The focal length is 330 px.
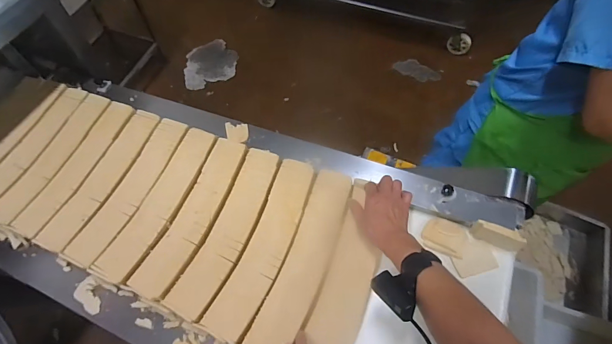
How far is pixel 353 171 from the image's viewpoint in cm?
76.5

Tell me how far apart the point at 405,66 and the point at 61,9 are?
204.0cm

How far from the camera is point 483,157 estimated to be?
2.795ft

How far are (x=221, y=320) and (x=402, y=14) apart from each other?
259.6 centimetres

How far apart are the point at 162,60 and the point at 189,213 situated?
6.422ft

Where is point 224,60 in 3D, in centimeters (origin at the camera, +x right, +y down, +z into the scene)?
(-56.3, -76.5, 226.4)

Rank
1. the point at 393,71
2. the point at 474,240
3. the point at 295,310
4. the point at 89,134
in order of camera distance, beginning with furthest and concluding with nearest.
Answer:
1. the point at 393,71
2. the point at 89,134
3. the point at 474,240
4. the point at 295,310

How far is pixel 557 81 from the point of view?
2.200 feet

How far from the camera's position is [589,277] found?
145.4 centimetres

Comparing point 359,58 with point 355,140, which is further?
point 359,58

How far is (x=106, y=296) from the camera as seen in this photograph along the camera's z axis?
0.68 metres

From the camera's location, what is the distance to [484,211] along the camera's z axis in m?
0.68

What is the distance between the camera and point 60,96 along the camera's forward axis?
3.062 feet

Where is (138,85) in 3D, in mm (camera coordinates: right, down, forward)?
(-1033, -536, 2037)

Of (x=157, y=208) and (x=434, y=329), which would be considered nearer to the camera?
(x=434, y=329)

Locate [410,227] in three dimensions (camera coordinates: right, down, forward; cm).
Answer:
(21.8, 11.6, 68.6)

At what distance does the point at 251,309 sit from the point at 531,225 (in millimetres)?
1581

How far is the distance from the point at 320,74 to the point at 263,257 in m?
2.09

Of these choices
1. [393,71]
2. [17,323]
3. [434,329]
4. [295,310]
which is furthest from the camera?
[393,71]

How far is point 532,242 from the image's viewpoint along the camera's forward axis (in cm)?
159.5

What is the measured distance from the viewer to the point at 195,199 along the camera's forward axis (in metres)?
0.71

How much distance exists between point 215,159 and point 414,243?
1.524ft

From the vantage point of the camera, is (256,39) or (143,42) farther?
(256,39)
